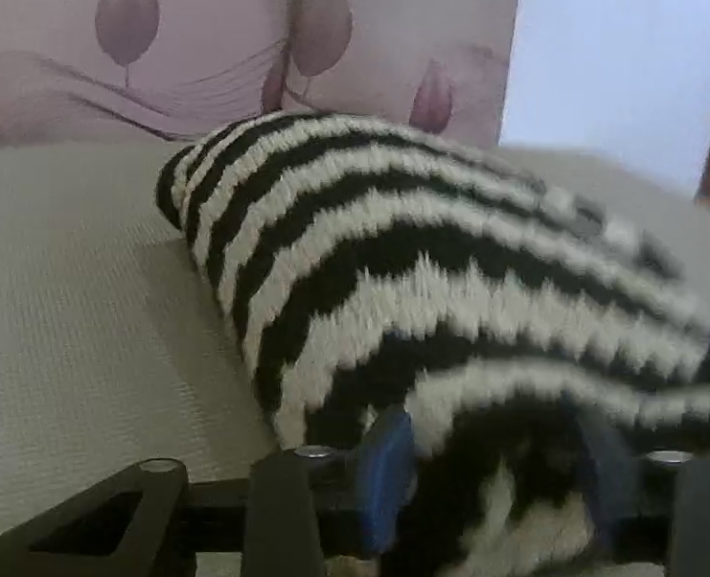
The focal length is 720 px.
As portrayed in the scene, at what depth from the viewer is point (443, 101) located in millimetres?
674

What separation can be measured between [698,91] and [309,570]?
0.972 m

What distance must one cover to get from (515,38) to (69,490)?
651 mm

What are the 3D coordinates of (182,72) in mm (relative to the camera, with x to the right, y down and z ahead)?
(-146, -172, 555)

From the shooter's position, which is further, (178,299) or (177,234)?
(177,234)

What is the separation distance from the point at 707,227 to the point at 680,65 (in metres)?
0.366

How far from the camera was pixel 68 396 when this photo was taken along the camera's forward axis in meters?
0.233

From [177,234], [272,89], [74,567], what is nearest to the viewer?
[74,567]

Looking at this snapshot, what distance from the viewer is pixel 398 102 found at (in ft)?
2.117

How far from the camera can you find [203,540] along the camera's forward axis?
3.66 inches

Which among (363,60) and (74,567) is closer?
(74,567)

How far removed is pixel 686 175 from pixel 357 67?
1.891 feet

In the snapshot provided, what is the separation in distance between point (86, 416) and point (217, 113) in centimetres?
40.8

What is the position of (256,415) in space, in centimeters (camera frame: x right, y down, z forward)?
(-3.5, 4.3, 24.1)

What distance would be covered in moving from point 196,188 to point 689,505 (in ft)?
0.867

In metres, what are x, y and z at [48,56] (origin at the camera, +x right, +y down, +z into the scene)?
(-0.243, -0.170, 0.492)

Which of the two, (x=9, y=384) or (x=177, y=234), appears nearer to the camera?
(x=9, y=384)

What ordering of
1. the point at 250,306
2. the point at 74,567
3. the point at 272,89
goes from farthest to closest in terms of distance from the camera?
the point at 272,89, the point at 250,306, the point at 74,567

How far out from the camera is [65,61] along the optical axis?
0.503 m

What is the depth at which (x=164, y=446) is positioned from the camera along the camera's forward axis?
21.8cm

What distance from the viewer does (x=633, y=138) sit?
849mm

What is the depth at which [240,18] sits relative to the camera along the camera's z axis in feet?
1.820

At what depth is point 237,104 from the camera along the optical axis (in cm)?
58.9
